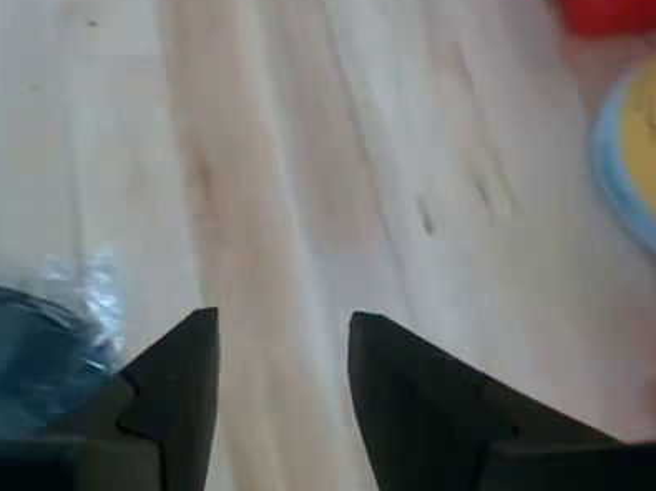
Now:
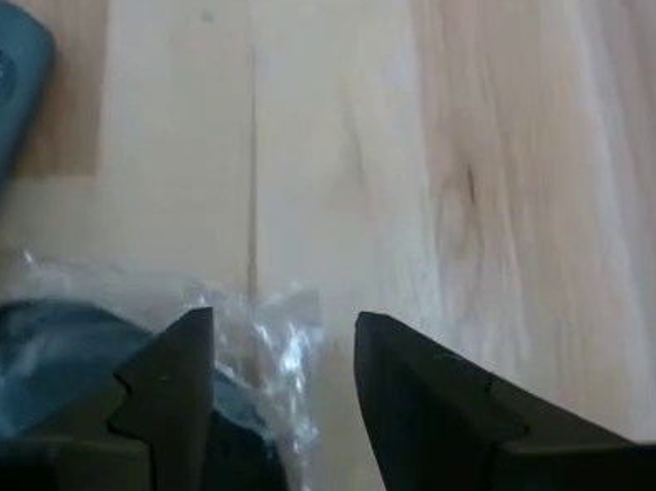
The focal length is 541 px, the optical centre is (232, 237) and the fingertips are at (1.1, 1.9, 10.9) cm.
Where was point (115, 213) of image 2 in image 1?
out of view
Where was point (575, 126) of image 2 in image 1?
[263, 137]
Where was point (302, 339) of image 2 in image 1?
[113, 283]
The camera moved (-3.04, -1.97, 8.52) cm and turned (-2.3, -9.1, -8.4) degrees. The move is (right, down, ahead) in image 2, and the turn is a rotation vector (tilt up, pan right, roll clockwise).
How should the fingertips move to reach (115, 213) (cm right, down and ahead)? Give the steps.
In image 1: out of view, so can't triangulate
Depth by eye ≈ 14.3 cm
Right of the camera = (x - centre x) × depth / focal length = (115 - 232) × 14.3 / 541 = -3.1 cm
Down from the camera = (y - centre y) × depth / focal length = (213 - 237) × 14.3 / 541 = -0.6 cm
From the fingertips = (right, down, depth) - fingertips = (-3.1, -0.6, 14.3) - (1.1, 1.9, 10.9) = (-4.2, -2.5, 3.4) cm
Between the fingers? no
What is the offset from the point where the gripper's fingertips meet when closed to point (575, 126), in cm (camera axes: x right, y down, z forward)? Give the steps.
In image 1: (263, 137)
Lens distortion: small
Without the rotation = (263, 137) rotated by (2.3, 9.1, 8.4) degrees = (368, 124)
Parallax in x = 368 - 575 = -207 px
Pixels from centre = 368 - 232 = 136 px
Depth = (focal length × move right - pixels from centre × move ahead) / parallax = (541 × (-3.04) - 136 × 8.52) / (-207) = (-1644.64 - 1158.72) / (-207) = -2803.36 / (-207) = 13.5 cm
Right of the camera = (x - centre x) × depth / focal length = (575 - 232) × 13.5 / 541 = 8.6 cm
Down from the camera = (y - centre y) × depth / focal length = (126 - 237) × 13.5 / 541 = -2.8 cm
From the fingertips = (right, down, depth) - fingertips = (8.6, -2.8, 13.5) - (1.1, 1.9, 10.9) = (7.5, -4.7, 2.6) cm
Between the fingers? no
